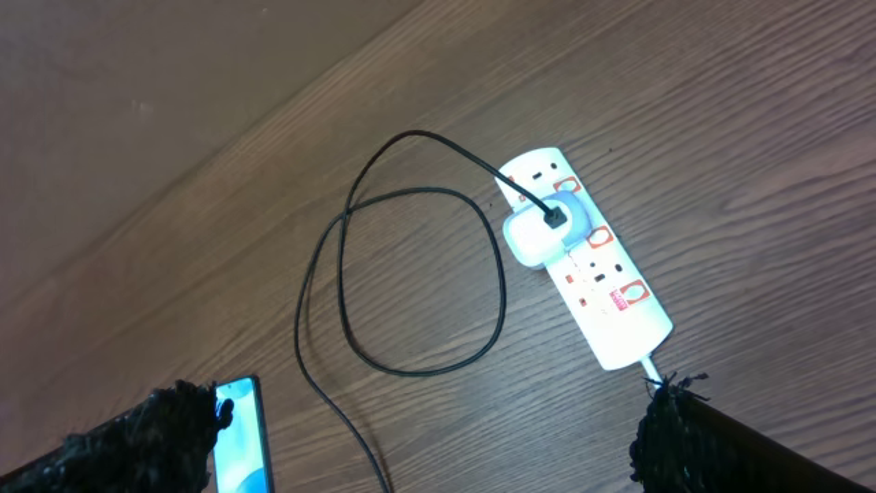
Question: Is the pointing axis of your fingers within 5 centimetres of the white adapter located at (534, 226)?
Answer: No.

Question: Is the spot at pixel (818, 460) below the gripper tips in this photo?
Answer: Yes.

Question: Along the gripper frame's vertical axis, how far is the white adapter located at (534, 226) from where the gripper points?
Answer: 2.8 inches down.

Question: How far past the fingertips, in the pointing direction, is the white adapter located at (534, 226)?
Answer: About 10.8 inches.

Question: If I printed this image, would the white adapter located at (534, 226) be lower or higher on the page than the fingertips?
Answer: Higher.

